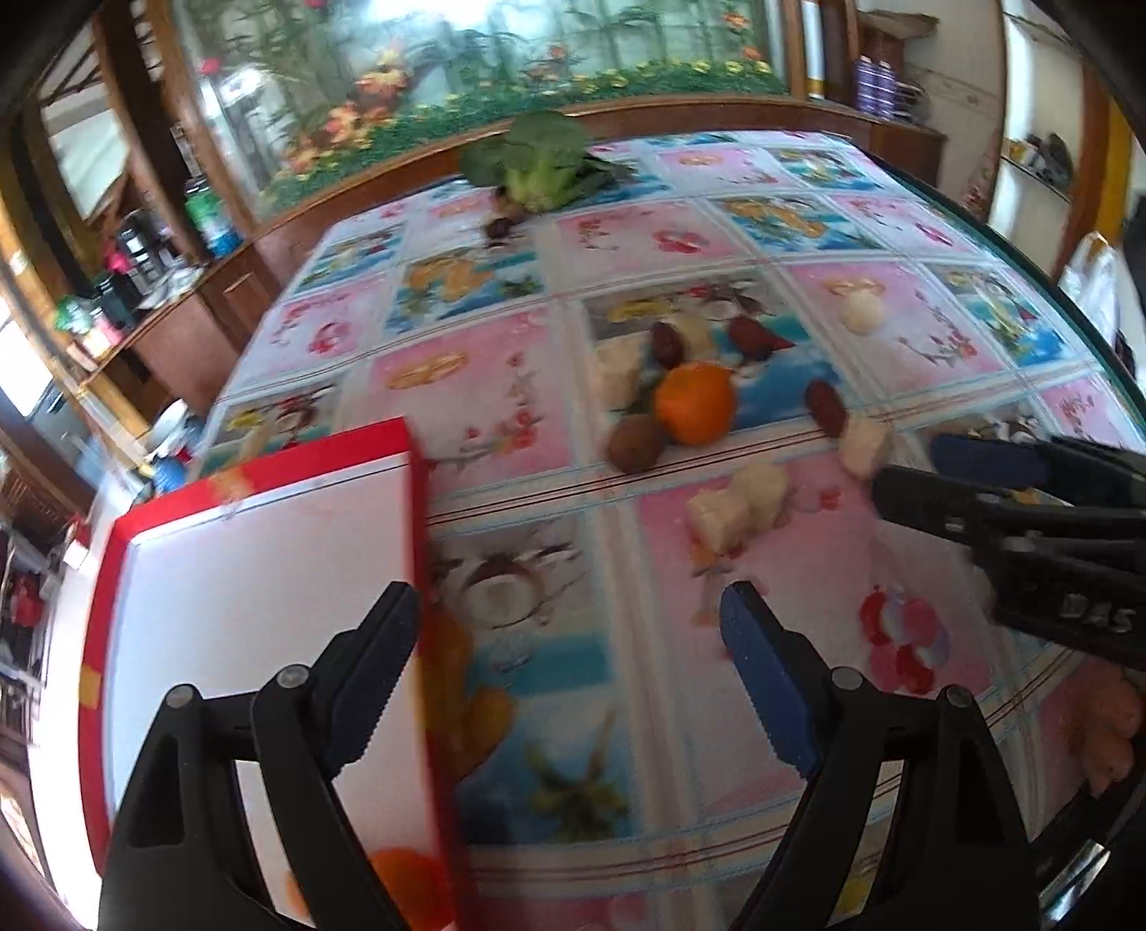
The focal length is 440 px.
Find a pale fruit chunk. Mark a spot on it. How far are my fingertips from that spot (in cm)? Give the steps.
Where the fingertips would meet: pixel (567, 587), depth ≈ 13.1 cm
Pale fruit chunk: pixel (718, 515), depth ≈ 13.6 cm
Ahead = object depth − fingertip depth = 13.6 − 13.1 = 0.5 cm
Right of the fingertips ≈ 4.8 cm
Down from the fingertips ≈ -2.1 cm
Straight-line distance = √(ahead² + right² + down²) = √(0.5² + 4.8² + (-2.1)²) = 5.3 cm
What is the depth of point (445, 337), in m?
0.26
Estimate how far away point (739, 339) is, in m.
0.20
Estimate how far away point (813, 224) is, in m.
0.28
